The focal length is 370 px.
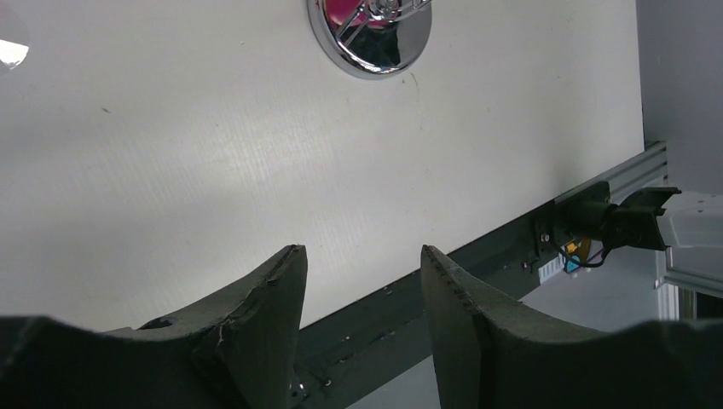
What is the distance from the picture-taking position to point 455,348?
0.305ft

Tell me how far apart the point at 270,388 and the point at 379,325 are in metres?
0.391

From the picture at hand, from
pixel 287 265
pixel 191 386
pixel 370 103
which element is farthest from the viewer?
pixel 370 103

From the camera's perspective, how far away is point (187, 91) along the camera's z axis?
13.41 inches

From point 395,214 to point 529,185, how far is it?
24.5 centimetres

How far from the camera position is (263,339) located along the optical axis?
0.298ft

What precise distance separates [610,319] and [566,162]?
356 mm

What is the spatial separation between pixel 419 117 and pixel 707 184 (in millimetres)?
644

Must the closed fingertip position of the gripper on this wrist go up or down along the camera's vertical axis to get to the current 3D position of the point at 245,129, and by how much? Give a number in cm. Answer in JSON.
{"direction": "up", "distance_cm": 9.7}

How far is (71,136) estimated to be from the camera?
30.5 cm

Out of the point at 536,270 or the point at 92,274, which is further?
the point at 536,270

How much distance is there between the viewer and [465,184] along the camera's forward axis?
507 mm

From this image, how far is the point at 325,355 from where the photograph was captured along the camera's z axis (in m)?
0.442

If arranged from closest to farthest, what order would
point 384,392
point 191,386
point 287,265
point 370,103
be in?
point 191,386
point 287,265
point 370,103
point 384,392

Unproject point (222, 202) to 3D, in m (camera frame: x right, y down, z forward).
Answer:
(-0.144, -0.006, 0.366)

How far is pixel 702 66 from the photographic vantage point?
25.09 inches

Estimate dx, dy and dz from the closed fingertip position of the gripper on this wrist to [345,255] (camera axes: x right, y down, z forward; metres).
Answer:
(-0.024, 0.037, 0.288)

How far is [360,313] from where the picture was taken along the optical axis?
456 mm

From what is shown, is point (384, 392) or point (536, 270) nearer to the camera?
point (384, 392)

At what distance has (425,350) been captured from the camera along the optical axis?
0.512 meters

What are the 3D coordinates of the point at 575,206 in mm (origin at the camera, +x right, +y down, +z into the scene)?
(341, -3, 600)

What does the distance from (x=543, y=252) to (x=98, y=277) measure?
59.3 cm

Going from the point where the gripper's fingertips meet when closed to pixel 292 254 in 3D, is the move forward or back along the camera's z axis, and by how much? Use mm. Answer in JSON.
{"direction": "back", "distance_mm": 21}

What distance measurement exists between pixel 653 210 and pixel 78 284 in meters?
0.668

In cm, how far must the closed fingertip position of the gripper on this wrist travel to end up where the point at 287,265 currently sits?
4.1

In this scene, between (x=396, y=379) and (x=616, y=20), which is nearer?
(x=396, y=379)

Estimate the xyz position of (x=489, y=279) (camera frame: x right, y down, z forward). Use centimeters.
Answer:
(18.3, 10.6, 55.2)
